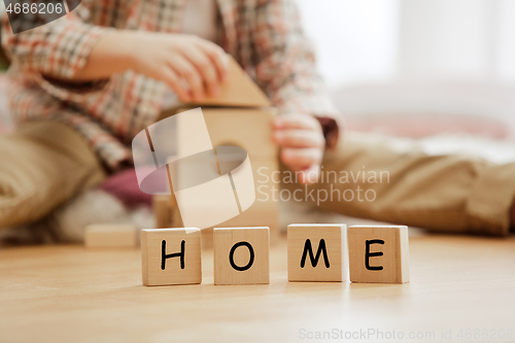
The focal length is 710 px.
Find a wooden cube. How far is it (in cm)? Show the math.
Location: (171, 255)
Edge pixels: (141, 254), (200, 258)
Span in pixels = sqrt((200 - 141)^2 + (258 - 254)^2) = 59 px
True span: about 4.0 cm
Depth = focal length * true span / span in pixels = 710 * 4.0 / 59 = 48.1 cm
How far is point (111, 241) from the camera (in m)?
0.643
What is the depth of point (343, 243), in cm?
48.9
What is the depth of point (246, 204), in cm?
61.5
